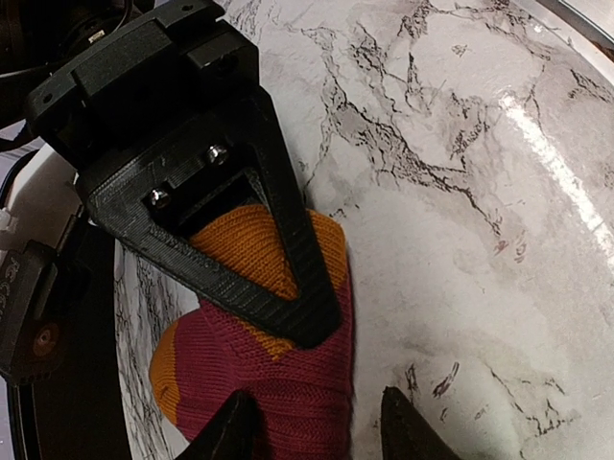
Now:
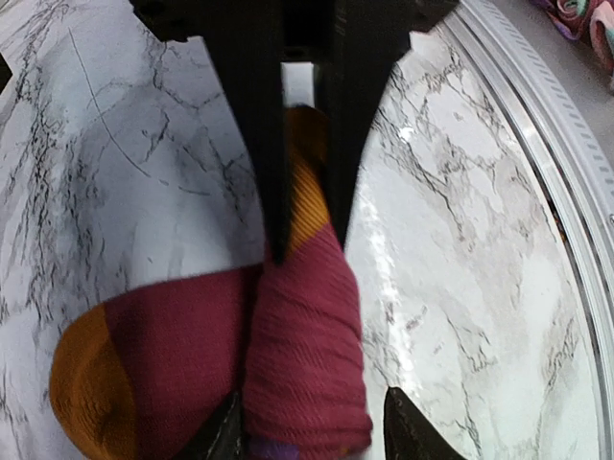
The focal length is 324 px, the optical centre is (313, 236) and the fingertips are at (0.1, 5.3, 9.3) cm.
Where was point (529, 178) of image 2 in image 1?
[600, 75]
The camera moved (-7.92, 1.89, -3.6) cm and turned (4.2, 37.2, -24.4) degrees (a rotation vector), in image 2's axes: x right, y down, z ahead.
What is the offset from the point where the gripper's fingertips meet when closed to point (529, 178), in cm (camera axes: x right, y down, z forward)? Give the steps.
In image 1: (600, 75)
Lens distortion: too large to triangulate
Depth by eye ≈ 15.9 cm
Right of the camera ≈ 12.6 cm
Down from the camera ≈ -3.4 cm
Offset = (right, down, depth) - fingertips = (12.6, -3.4, 15.9) - (0.1, 5.3, 9.3) = (12.5, -8.7, 6.6) cm
If I closed now, would that point be between the fingertips? no
